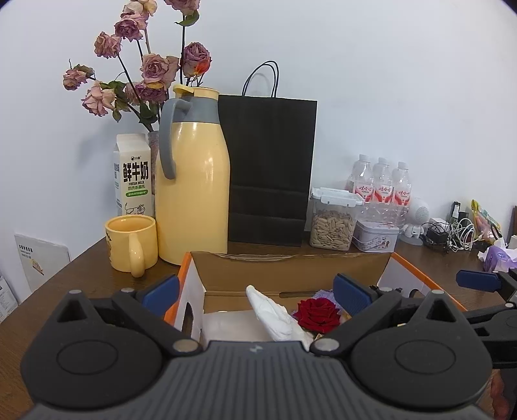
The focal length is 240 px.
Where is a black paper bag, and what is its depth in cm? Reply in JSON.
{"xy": [268, 133], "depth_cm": 49.4}
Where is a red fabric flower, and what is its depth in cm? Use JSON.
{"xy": [318, 315], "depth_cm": 25.3}
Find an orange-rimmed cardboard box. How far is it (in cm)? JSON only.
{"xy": [214, 282], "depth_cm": 33.4}
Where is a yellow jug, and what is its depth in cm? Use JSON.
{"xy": [193, 162], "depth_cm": 36.8}
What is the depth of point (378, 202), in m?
0.58
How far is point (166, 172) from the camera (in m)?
0.35
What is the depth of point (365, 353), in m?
0.05
